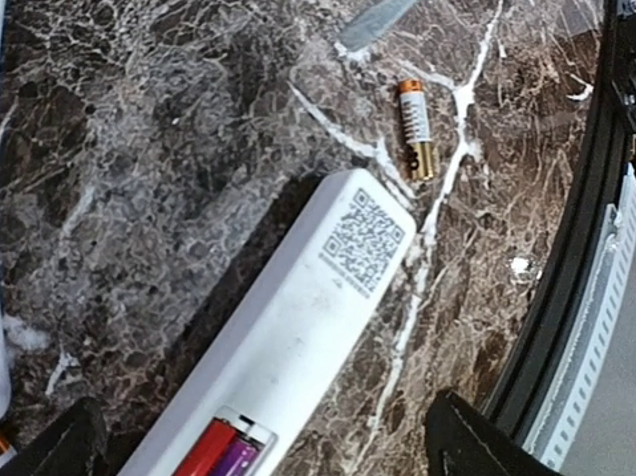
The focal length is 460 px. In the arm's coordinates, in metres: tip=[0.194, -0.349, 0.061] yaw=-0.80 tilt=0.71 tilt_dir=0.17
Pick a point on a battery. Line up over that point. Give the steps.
Battery: at (207, 451)
Spot straight below the gripper: (218, 386)
Error right in the picture ≈ -0.005 m
Error up in the picture ≈ -0.021 m
Picture right, in the arm's axes = (cos(yaw), sin(yaw)) = (cos(-0.80), sin(-0.80)) = (0.697, -0.717)
Picture up, in the arm's axes = (-sin(yaw), cos(yaw)) = (0.717, 0.697)
Move = error right × picture right + error up × picture up = -0.005 × (0.697, -0.717) + (-0.021) × (0.717, 0.697) = (-0.019, -0.011) m
New position = tip + move = (0.194, -0.349) + (-0.019, -0.011) = (0.175, -0.360) m
Distance to move = √((-0.019)² + (-0.011)²) = 0.022 m
Lined up already (within 0.02 m)? 0.022 ≥ 0.02, so no
